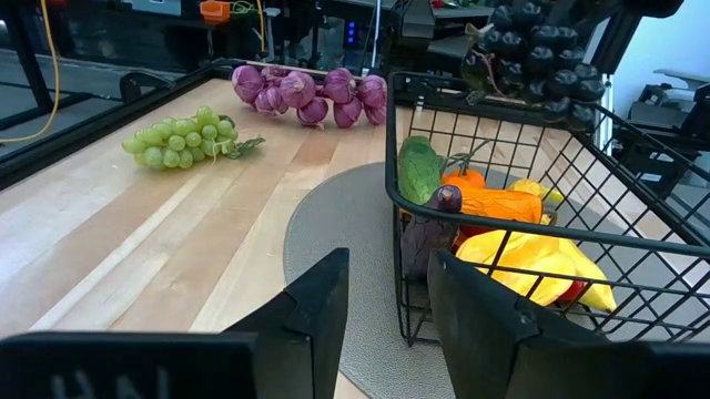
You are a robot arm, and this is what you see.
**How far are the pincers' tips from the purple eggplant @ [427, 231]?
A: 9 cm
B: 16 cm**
B

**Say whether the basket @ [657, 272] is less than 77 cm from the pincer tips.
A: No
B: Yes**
B

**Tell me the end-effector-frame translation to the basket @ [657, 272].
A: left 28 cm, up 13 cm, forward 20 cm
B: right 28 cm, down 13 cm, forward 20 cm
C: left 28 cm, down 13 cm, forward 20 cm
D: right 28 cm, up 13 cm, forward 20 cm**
B

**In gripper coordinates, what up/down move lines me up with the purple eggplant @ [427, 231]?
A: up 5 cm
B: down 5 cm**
B

